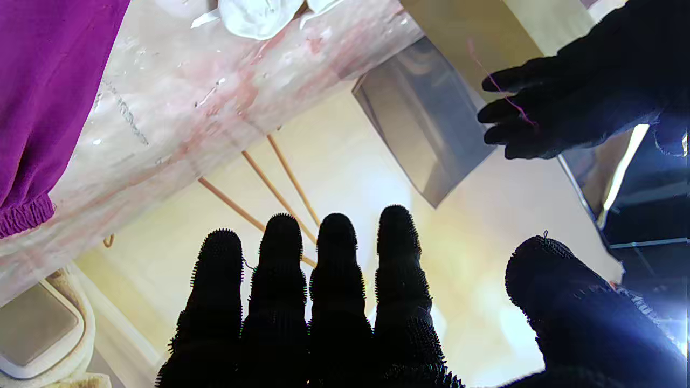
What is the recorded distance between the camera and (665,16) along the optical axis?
0.18 meters

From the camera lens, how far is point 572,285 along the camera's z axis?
73 millimetres

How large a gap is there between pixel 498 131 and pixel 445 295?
586 millimetres

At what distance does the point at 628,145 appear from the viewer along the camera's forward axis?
1.62m

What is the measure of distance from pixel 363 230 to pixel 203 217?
1.108ft

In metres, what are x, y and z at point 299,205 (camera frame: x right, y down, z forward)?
(-0.086, 0.016, 0.628)

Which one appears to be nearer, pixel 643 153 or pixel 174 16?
pixel 174 16

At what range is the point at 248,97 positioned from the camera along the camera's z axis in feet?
1.21

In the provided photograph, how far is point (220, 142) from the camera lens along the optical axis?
1.445 ft

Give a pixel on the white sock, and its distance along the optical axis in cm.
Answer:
(253,16), 21.6 cm

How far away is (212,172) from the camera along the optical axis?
0.54 metres

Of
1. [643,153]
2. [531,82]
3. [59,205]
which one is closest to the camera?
[531,82]

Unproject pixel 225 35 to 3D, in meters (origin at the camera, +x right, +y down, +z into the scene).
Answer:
(-0.094, -0.132, 0.239)

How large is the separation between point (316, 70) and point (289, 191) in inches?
10.09

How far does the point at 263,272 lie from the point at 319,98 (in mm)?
576

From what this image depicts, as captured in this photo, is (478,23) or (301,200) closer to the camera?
(478,23)

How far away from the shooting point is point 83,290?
1.481 ft

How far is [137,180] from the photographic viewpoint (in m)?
0.35
